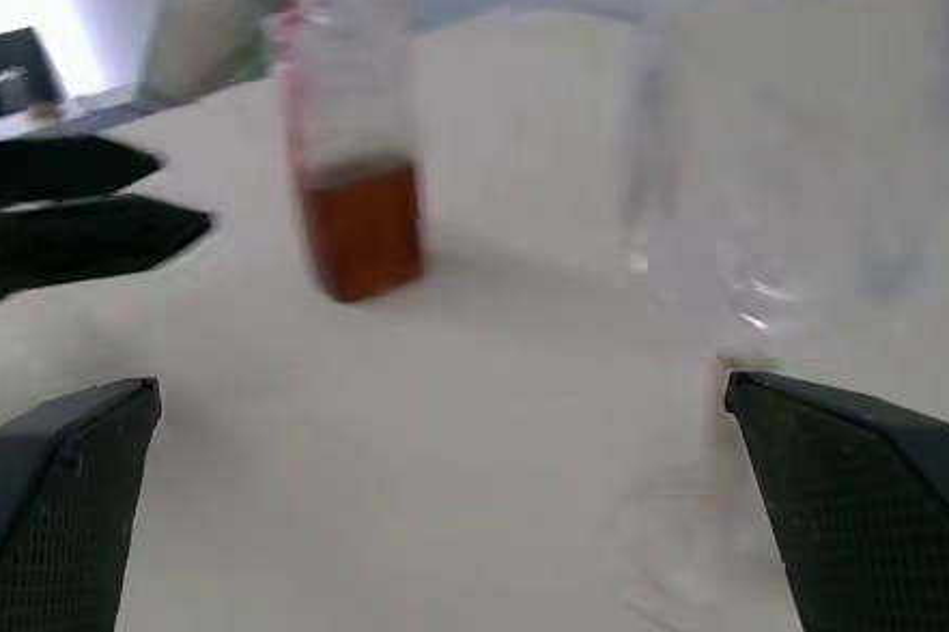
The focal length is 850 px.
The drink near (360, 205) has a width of 0.052 m.
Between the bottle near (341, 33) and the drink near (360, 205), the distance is 0.075 m.
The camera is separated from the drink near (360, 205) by 0.383 m.
